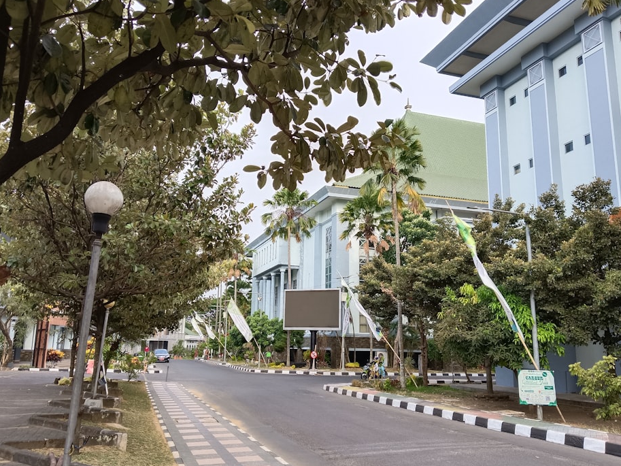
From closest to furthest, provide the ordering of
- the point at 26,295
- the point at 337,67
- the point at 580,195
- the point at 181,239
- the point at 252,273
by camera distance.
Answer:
the point at 337,67
the point at 181,239
the point at 26,295
the point at 580,195
the point at 252,273

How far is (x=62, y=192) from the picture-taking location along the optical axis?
745cm

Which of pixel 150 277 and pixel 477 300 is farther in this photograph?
pixel 477 300

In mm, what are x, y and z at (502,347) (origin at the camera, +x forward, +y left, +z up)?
(13430, -5135, -3068)

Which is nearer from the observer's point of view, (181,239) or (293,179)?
(293,179)

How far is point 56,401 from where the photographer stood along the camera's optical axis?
10358mm

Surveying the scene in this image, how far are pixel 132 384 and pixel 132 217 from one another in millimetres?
15015

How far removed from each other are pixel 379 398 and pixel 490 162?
12882 mm

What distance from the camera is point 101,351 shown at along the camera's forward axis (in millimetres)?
10265

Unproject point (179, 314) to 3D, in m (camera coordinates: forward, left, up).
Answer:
(15.21, 3.97, -2.48)

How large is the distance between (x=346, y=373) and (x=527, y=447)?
980 inches

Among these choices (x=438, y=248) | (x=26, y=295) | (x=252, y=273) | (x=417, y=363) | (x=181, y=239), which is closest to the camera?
(x=181, y=239)

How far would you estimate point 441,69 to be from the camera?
88.5 ft

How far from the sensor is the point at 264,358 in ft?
128

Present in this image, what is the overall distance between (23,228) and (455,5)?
735cm

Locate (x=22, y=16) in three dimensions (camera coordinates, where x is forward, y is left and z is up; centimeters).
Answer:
(217, 125, 94)

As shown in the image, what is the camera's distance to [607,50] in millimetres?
17766

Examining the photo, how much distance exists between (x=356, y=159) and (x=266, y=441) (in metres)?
6.93

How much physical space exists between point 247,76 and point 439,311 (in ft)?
52.9

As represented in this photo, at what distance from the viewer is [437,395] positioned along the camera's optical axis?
57.7 ft

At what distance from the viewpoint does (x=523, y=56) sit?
21.9 m

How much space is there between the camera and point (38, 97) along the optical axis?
2817 millimetres
